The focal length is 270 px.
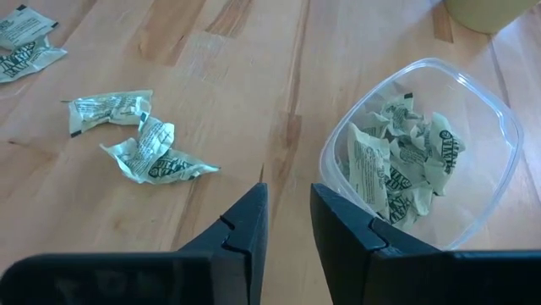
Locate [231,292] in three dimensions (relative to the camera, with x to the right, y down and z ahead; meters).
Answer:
(-0.005, 0.021, 0.040)

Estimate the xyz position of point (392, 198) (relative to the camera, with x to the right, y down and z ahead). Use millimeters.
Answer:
(81, 31, 178)

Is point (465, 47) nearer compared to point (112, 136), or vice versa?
point (112, 136)

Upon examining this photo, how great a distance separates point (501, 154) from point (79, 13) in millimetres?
382

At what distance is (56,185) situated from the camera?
16.9cm

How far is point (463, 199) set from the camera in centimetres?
21.0

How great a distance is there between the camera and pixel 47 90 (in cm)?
19.5

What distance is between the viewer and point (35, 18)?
21.9cm

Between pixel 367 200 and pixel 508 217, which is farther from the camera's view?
pixel 508 217

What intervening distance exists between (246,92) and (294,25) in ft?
0.317

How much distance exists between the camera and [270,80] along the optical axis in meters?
0.232

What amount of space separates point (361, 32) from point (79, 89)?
25.6 centimetres

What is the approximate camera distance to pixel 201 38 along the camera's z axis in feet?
0.789

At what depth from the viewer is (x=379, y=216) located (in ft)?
0.559

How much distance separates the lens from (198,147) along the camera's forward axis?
0.195 meters

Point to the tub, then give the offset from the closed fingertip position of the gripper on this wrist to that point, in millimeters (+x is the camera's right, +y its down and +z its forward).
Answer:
[338,135], offset (32, -28, 59)

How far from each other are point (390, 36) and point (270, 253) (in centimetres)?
24.7

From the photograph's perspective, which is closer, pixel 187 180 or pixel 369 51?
pixel 187 180
